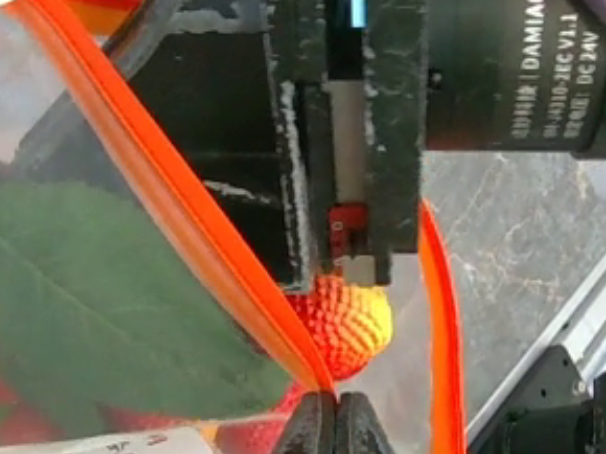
Depth check: is the spot at pixel 561,206 in front of the spot at pixel 391,180 from the camera's point of view? Return a boolean. False
What depth would a depth sensor at the camera report for the spot at pixel 454,44 (inches)? Number only. 5.6
how far apart the spot at pixel 561,206 and the spot at pixel 222,97
(in inches) Number only. 21.5
Which is closer to where the photo was taken from, the spot at pixel 249,237 or the spot at pixel 270,19? spot at pixel 270,19
The spot at pixel 270,19 to the spot at pixel 197,149, how far (inches)? Number only. 1.9
How long would a straight line from the spot at pixel 391,180 to the spot at pixel 454,44 be (inches)? Number only. 1.0
Please report the distance between the lens and the spot at pixel 197,149. (in inches) Number only. 6.9
Find the depth of the spot at pixel 222,97. (in inches) Number only. 6.5
